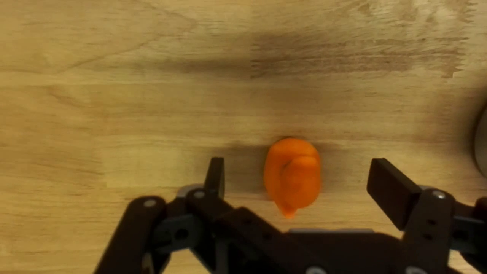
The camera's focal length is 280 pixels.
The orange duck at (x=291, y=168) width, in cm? Close to 4 centimetres.
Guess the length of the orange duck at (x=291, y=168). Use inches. 2 inches end to end.
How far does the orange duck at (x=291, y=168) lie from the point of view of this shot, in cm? The depth is 17 centimetres.
